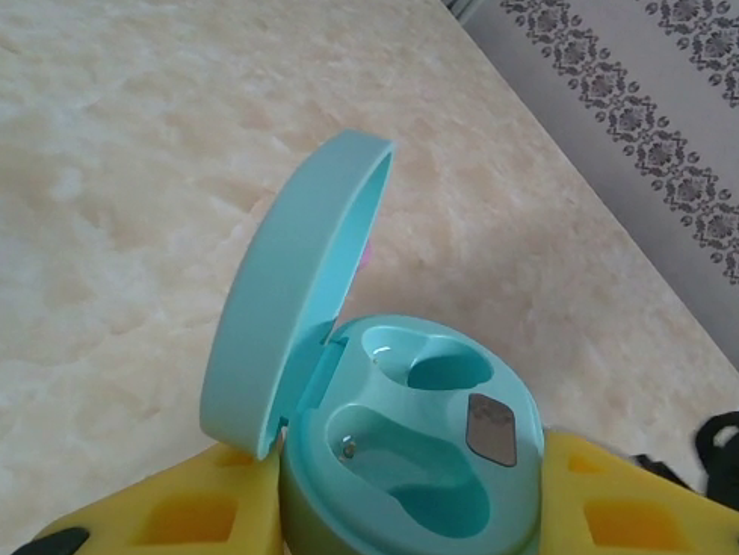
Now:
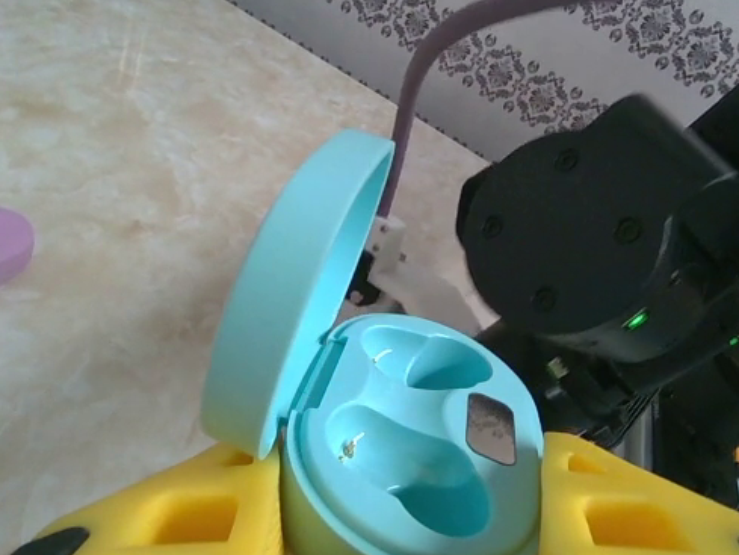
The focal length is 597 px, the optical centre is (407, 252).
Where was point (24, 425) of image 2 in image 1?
hidden
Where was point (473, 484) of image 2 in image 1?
moved
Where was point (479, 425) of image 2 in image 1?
moved
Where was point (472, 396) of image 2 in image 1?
moved
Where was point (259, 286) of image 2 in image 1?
moved
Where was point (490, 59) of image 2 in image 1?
[717, 210]
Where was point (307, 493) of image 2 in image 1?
moved
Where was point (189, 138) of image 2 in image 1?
[464, 198]
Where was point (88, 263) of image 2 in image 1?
[387, 284]
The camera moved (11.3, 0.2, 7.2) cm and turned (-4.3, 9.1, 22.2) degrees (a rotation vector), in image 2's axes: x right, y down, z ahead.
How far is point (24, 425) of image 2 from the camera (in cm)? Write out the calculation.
Match in image 1: hidden, so can't triangulate
Estimated depth ≈ 27.3 cm
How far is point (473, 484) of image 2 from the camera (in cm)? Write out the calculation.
Match in image 1: it moved, so can't triangulate
Estimated depth ≈ 8.2 cm
